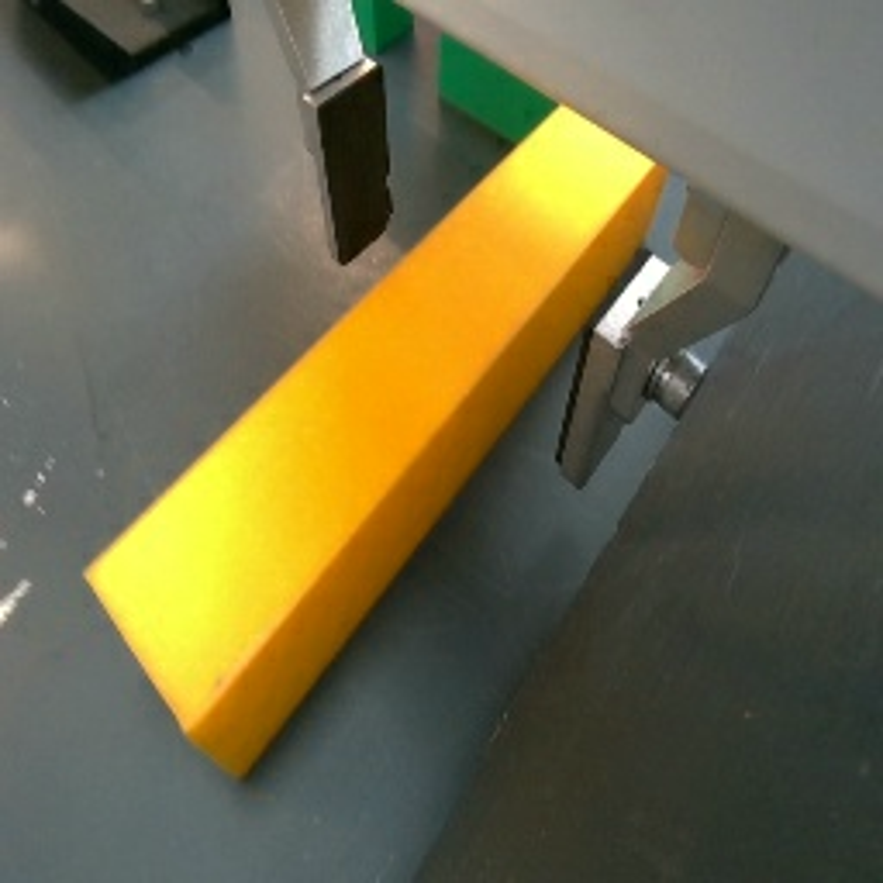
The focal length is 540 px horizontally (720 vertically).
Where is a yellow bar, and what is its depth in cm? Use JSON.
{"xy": [236, 591], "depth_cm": 11.1}
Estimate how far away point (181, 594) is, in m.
0.11
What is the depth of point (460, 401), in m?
0.13
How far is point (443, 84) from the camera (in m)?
0.25
